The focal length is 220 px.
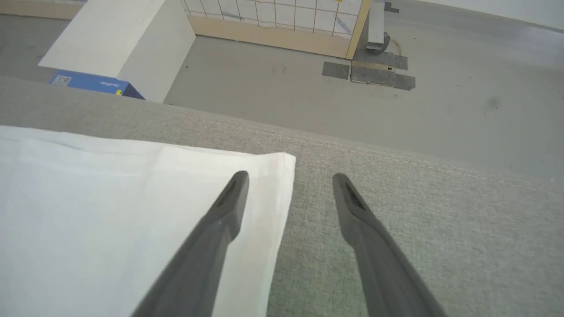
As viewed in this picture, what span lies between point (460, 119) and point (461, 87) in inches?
4.13

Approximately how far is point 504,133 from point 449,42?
12.22 inches

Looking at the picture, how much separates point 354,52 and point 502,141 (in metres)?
0.430

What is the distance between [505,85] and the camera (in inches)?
22.46

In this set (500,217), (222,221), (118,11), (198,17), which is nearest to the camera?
(222,221)

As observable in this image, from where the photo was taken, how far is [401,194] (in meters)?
0.129

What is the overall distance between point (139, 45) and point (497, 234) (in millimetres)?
636

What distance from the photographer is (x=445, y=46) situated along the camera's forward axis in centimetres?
62.4

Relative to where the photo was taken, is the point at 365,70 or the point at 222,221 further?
the point at 365,70

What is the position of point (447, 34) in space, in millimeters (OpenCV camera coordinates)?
(505, -379, 640)

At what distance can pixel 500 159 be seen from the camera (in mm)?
497

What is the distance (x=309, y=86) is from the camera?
1.922 feet

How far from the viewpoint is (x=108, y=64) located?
448 mm

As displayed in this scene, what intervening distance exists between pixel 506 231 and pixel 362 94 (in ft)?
1.661

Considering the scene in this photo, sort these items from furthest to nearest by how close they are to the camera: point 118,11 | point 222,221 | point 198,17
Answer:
point 198,17, point 118,11, point 222,221

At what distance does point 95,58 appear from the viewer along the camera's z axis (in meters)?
0.455

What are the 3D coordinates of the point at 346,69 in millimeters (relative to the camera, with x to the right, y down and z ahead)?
(180, -246, 600)

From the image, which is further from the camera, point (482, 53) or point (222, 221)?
point (482, 53)

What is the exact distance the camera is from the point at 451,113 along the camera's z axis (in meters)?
0.544

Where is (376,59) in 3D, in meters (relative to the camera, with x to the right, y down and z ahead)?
(0.267, -0.281, 0.608)

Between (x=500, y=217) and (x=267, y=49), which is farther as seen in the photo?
(x=267, y=49)

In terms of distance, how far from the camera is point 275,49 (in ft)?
2.086

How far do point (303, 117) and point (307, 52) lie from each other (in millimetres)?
214
